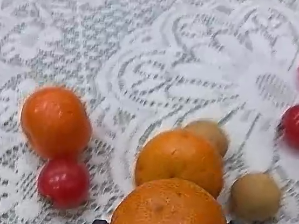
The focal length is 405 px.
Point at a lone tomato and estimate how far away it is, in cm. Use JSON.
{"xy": [64, 183], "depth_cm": 20.5}
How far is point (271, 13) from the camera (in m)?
0.36
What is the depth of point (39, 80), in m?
0.29
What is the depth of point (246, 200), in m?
0.20
